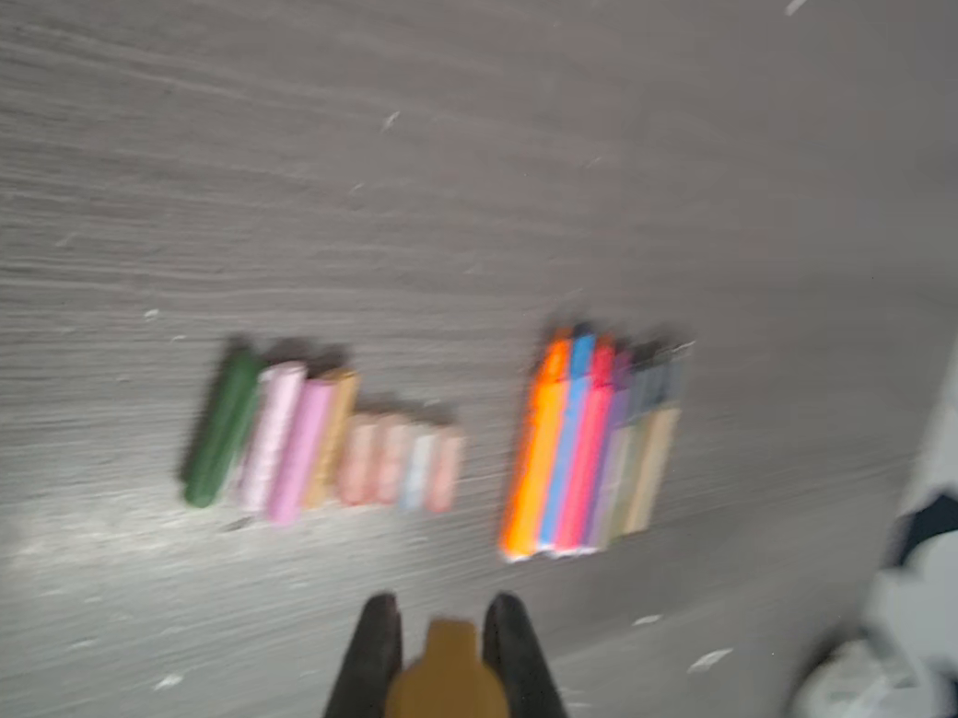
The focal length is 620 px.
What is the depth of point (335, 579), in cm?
29.5
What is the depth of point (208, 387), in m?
0.241
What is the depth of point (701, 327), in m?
0.387
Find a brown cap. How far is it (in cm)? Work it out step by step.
Position in the image: (448, 698)
Opposite edges: (386, 706), (507, 706)
Span in the image = 507 - 386 = 121 px
Actual span ≈ 1.3 cm
Depth = focal length × actual span / span in the image = 620 × 1.3 / 121 = 6.7 cm
